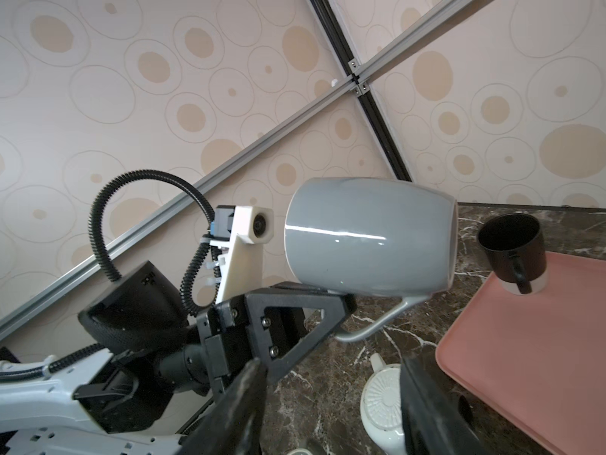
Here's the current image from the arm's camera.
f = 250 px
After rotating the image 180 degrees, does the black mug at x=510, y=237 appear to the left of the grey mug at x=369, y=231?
Yes
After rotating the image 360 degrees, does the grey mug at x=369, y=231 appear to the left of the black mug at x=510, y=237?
Yes
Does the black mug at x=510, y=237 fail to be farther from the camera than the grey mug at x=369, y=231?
No
